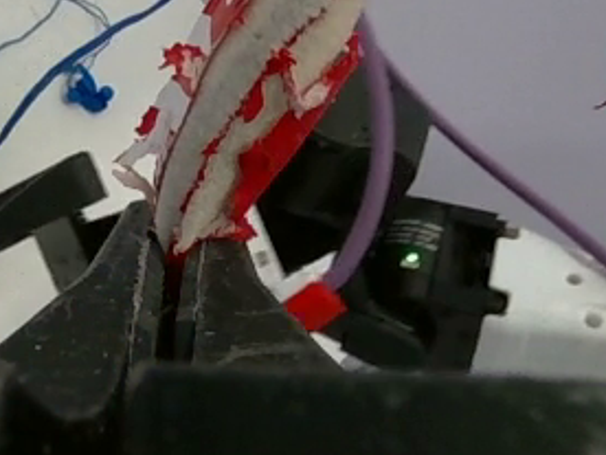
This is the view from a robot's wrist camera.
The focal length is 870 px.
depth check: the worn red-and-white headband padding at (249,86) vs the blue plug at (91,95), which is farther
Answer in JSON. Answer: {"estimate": "blue plug"}
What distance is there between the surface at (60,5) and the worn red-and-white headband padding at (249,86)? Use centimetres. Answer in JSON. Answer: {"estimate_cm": 59.4}
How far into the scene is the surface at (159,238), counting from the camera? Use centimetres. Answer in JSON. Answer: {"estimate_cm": 12.2}
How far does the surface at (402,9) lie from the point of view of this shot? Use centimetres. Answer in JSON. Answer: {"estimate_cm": 76.8}
